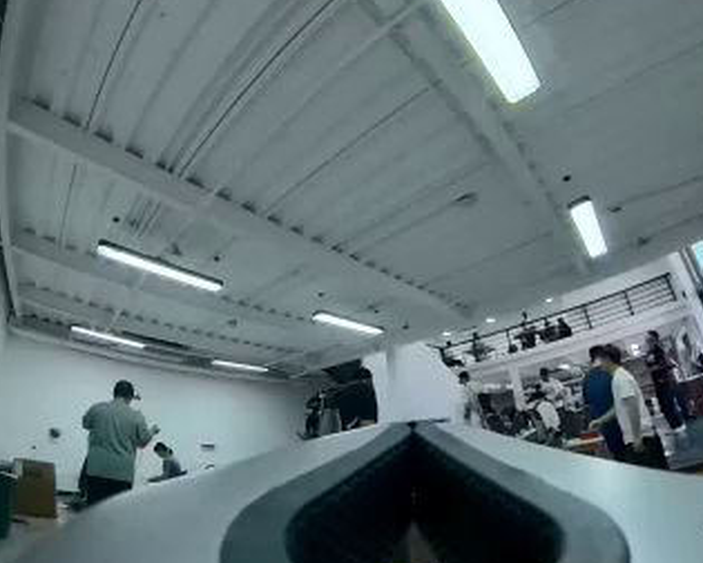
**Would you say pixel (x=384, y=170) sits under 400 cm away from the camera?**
yep

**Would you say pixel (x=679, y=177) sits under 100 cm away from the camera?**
nope

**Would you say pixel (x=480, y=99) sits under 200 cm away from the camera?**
yep

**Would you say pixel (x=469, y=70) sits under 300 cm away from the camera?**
yep

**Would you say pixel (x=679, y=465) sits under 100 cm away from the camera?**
nope

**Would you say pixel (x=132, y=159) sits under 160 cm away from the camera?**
nope

